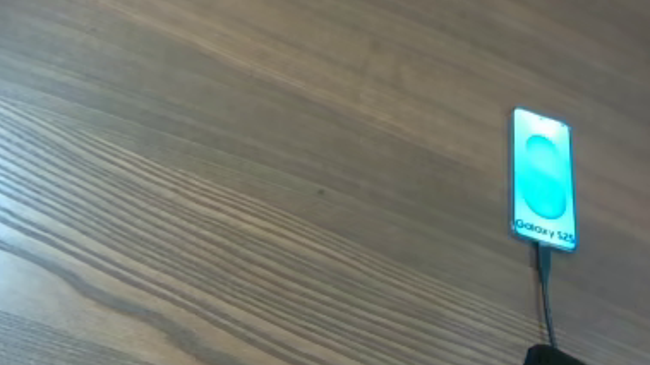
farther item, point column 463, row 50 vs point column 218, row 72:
Point column 463, row 50
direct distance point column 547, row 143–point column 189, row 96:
37.3 cm
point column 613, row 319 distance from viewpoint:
55.6 cm
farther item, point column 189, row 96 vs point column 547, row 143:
Point column 547, row 143
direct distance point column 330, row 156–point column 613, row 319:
30.7 cm
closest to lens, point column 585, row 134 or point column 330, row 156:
Point column 330, row 156
